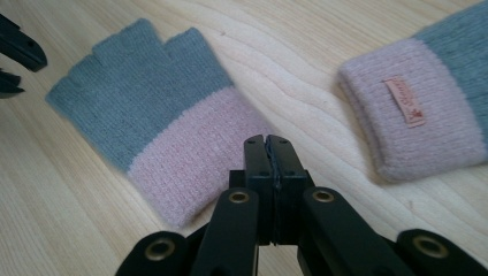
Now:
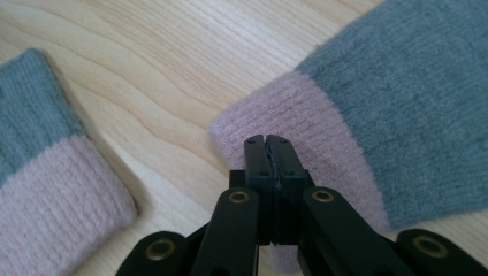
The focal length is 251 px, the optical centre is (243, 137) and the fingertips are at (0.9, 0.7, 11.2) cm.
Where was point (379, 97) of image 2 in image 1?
[478, 63]
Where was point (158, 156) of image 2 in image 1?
[292, 112]
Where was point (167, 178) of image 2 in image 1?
[300, 128]
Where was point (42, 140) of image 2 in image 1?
[207, 88]
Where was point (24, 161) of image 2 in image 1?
[195, 101]
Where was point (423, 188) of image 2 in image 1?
out of view
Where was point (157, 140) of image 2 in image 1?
[291, 100]
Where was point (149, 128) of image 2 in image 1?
[284, 90]
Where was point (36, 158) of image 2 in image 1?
[205, 99]
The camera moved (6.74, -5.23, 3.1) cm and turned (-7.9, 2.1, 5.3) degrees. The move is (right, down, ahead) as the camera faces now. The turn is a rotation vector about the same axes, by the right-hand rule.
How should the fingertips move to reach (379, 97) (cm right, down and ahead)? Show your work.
Match in image 1: (478, 63)
Lens distortion: small
With the camera's turn undone = (478, 63) rotated by (7.9, -2.1, -5.3) degrees = (465, 5)
Parallax in y = 5 − 97 = -92 px
Pixels from centre = 5 − 137 = -132 px
Depth = (focal length × move down − pixels from centre × move ahead) / parallax = (251 × (-5.23) − (-132) × 3.1) / (-92) = (-1312.73 − (-409.2)) / (-92) = -903.53 / (-92) = 9.8 cm
Right of the camera = (x − centre x) × depth / focal length = (379 − 243) × 9.8 / 251 = 5.3 cm
Down from the camera = (y − centre y) × depth / focal length = (97 − 137) × 9.8 / 251 = -1.6 cm
From the fingertips = (right, down, depth) − fingertips = (5.3, -1.6, 9.8) − (0.9, 0.7, 11.2) = (4.4, -2.3, -1.4) cm
Would the fingertips close on that exact spot? no
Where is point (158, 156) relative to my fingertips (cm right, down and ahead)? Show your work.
Match in image 1: (292, 112)
Lens distortion: small
With the camera's turn undone = (292, 112) rotated by (7.9, -2.1, -5.3) degrees = (279, 73)
Parallax in x = 279 − 158 = 121 px
Pixels from centre = 279 − 243 = 36 px
Depth = (focal length × move right − pixels from centre × move ahead) / parallax = (251 × 6.74 − 36 × 3.1) / 121 = (1691.74 − 111.6) / 121 = 1580.14 / 121 = 13.1 cm
Right of the camera = (x − centre x) × depth / focal length = (158 − 243) × 13.1 / 251 = -4.4 cm
Down from the camera = (y − centre y) × depth / focal length = (156 − 137) × 13.1 / 251 = 1.0 cm
From the fingertips = (right, down, depth) − fingertips = (-4.4, 1.0, 13.1) − (0.9, 0.7, 11.2) = (-5.3, 0.3, 1.9) cm
Would the fingertips close on that exact spot? no
